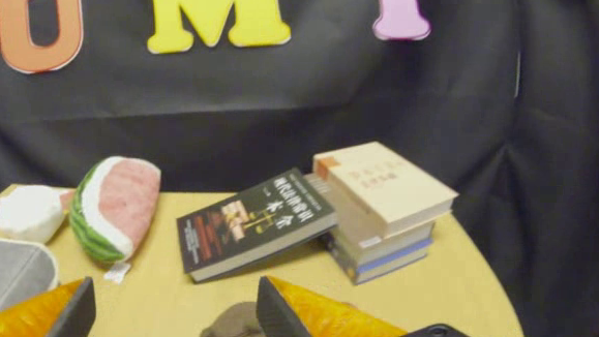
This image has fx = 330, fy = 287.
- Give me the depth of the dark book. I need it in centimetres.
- approximately 56.1 centimetres
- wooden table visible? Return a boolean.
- true
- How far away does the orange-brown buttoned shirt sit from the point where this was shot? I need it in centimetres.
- can't see any orange-brown buttoned shirt
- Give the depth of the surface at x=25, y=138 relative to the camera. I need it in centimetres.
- approximately 74.7 centimetres
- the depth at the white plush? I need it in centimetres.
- approximately 48.7 centimetres
